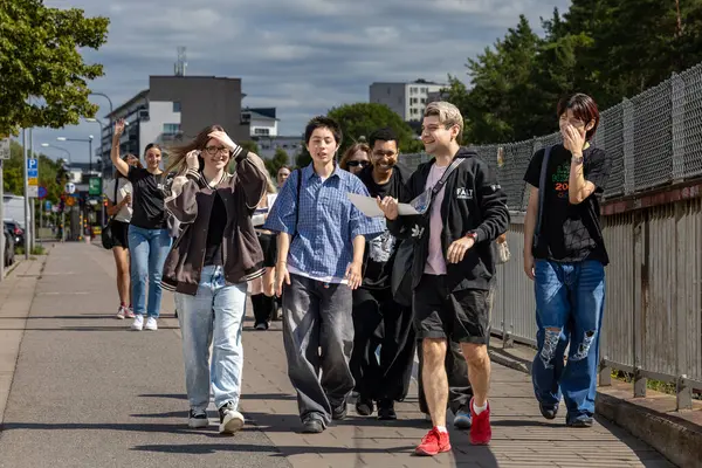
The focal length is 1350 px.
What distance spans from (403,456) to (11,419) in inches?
107

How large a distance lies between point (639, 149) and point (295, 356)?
8.76 ft

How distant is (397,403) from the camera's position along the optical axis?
366 inches

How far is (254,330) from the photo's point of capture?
48.4ft

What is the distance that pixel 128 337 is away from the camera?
1384 centimetres

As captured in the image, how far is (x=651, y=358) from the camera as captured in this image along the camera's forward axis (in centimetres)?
826

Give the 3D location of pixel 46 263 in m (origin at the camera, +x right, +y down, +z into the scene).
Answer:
(-8.71, 0.85, 38.66)

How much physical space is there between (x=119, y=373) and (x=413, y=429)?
3.45 metres

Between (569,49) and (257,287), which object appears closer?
(257,287)

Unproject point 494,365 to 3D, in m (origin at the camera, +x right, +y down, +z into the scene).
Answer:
(1.23, 1.13, 11.57)

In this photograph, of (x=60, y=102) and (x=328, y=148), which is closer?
(x=328, y=148)

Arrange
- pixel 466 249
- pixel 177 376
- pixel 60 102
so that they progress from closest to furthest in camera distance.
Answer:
pixel 466 249 < pixel 177 376 < pixel 60 102

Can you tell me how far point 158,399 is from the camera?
9383mm

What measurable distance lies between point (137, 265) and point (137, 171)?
102 cm

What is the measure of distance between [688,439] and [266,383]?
4.23 meters

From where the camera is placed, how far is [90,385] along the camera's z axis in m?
10.1

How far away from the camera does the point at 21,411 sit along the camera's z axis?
8781 millimetres

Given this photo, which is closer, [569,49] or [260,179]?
[260,179]

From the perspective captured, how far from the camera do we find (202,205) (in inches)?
322

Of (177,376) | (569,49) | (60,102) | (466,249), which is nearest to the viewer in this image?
(466,249)

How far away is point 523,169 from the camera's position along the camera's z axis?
12883 mm

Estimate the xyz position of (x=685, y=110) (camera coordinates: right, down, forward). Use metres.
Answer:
(1.91, -0.70, 7.73)

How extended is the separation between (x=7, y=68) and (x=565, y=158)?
17792mm
